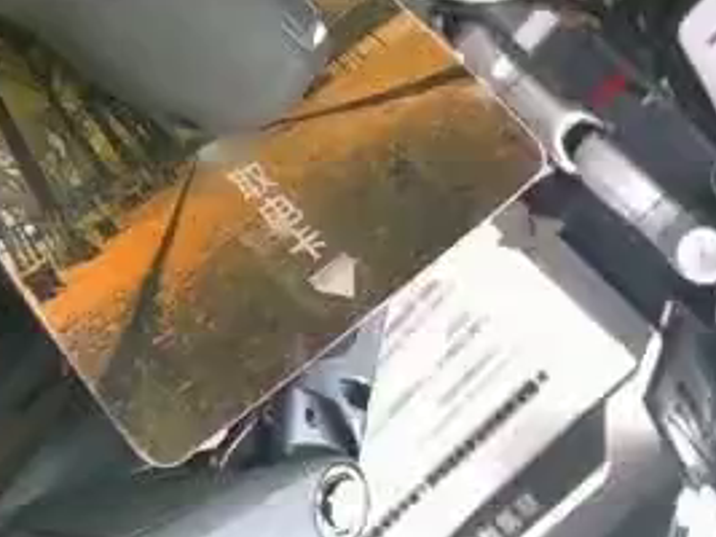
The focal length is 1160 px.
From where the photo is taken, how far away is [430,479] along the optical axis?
619.9 cm

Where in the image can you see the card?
(218, 234)

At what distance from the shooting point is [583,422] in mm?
6186

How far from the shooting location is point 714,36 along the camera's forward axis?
1808mm

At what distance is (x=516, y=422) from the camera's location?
6151 millimetres

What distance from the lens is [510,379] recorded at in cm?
619.4

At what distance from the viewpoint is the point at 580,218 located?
620.2 cm
